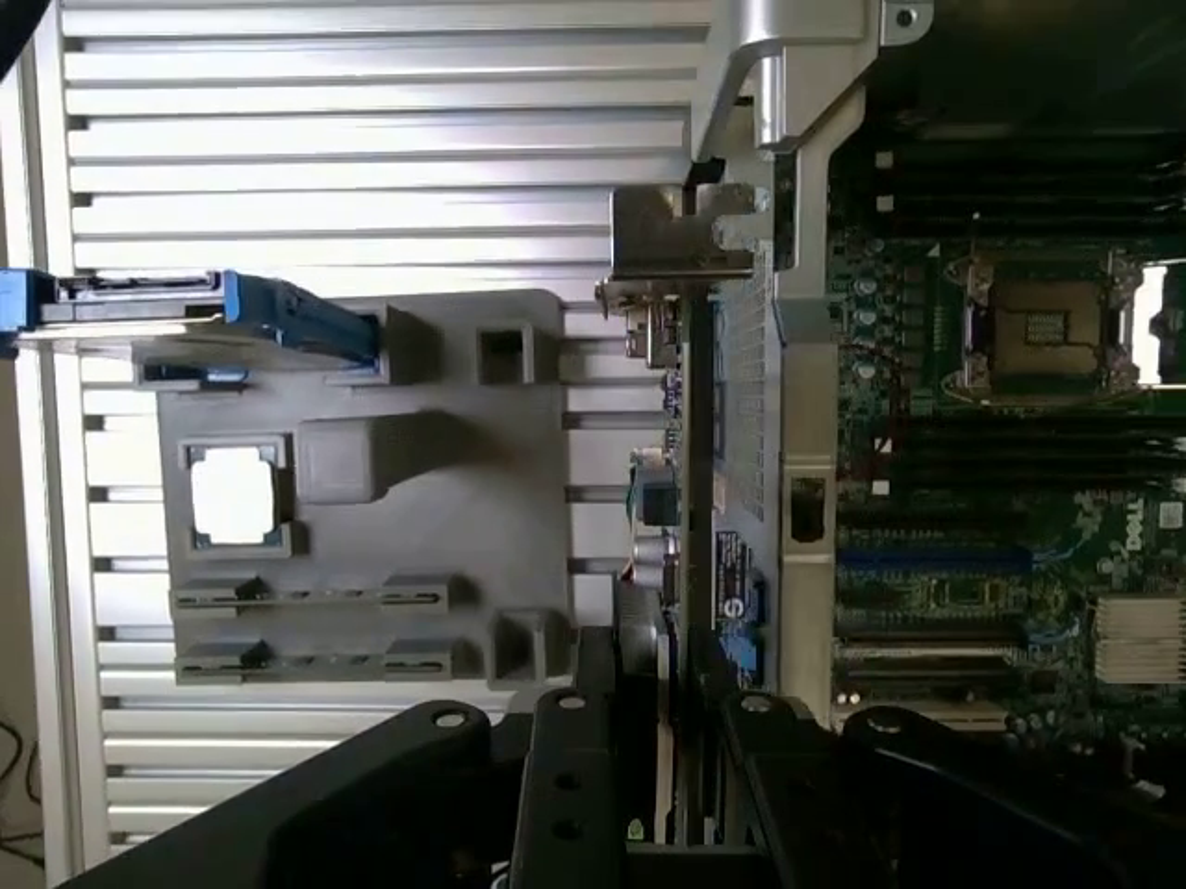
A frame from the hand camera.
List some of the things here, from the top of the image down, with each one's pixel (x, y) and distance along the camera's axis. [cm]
green motherboard: [1012, 497], 36.6 cm
gray plastic tray: [421, 534], 39.1 cm
silver heat sink: [1138, 639], 36.2 cm

